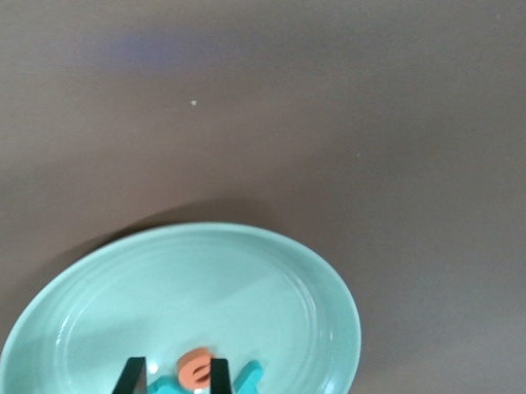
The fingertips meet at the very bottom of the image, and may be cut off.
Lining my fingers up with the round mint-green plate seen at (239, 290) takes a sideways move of 1.2 inches right.
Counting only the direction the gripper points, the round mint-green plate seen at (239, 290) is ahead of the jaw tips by 2.5 inches.
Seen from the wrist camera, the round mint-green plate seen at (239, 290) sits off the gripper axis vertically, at 0.9 inches up.
